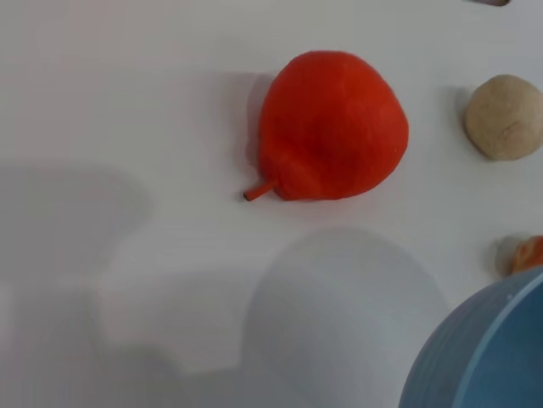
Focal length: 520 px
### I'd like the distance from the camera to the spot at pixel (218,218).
Around 0.271 meters

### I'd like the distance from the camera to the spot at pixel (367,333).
Around 0.284 meters

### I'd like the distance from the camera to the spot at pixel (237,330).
Around 0.252 meters

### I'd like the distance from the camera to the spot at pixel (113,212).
Around 0.247 meters

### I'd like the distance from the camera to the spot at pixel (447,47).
Around 0.425 meters

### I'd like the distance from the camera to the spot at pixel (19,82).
Around 0.251 meters

